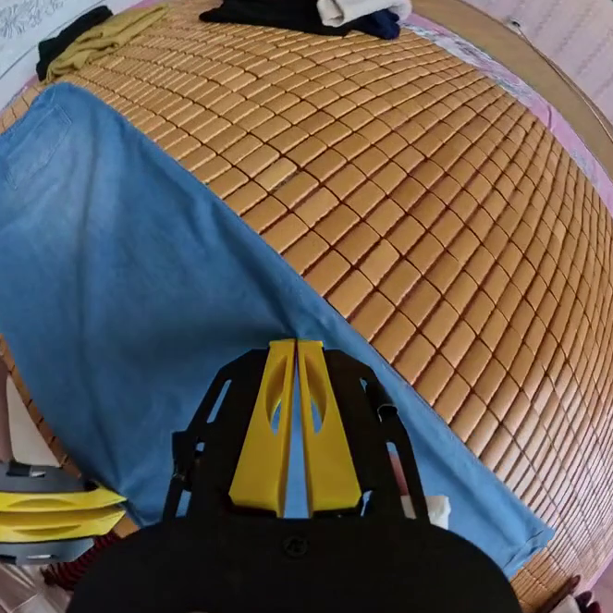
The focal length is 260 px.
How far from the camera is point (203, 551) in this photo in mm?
34

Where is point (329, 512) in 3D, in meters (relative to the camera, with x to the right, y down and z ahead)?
(0.006, 0.050, 0.051)

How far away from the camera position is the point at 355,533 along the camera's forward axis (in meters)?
0.040

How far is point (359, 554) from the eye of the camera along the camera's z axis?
3.5cm

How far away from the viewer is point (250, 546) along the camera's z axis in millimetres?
36

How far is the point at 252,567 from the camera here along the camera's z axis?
32 millimetres

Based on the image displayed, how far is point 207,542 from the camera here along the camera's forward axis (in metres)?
0.036

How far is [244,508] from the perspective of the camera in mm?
50

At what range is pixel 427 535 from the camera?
1.49 inches

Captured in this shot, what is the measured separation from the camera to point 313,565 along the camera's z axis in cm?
3.3
